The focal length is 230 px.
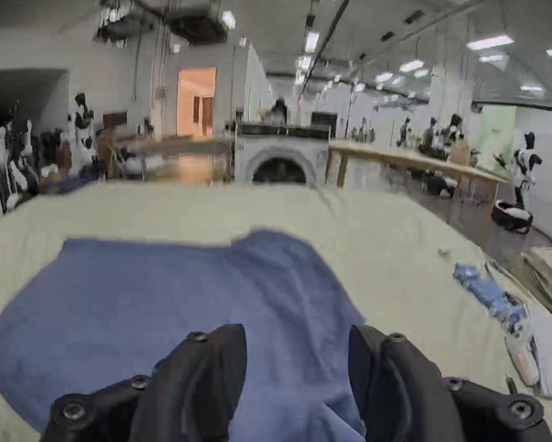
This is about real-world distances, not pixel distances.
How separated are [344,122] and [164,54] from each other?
617.6cm

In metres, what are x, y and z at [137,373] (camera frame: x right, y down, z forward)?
(-0.177, 0.184, 0.207)

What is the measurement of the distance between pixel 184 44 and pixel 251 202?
6.76 meters

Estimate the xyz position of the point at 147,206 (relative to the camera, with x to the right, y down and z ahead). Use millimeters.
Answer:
(-450, -53, 722)

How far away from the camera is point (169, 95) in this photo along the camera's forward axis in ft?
17.68

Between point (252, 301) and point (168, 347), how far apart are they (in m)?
0.14

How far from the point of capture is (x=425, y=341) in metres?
0.27

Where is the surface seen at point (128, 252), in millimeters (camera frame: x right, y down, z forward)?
(-324, 65, 431)

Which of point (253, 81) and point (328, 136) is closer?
point (328, 136)

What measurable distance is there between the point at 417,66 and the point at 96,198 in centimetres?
811.5

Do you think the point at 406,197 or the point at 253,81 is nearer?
the point at 406,197

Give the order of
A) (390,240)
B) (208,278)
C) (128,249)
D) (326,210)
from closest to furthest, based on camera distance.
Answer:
(208,278) → (128,249) → (390,240) → (326,210)

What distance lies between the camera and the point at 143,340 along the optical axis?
254 mm

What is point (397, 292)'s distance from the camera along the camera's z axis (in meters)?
0.37

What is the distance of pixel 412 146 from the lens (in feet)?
18.02

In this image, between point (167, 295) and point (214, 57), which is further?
point (214, 57)

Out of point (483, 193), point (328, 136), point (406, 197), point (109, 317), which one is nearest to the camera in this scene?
point (109, 317)

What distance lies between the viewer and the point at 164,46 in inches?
179.35

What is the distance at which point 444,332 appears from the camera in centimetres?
27.4

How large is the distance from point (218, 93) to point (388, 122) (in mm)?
5699

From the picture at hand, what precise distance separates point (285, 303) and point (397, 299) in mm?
208

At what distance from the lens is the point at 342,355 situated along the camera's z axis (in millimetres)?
248

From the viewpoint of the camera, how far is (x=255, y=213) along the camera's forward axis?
697mm
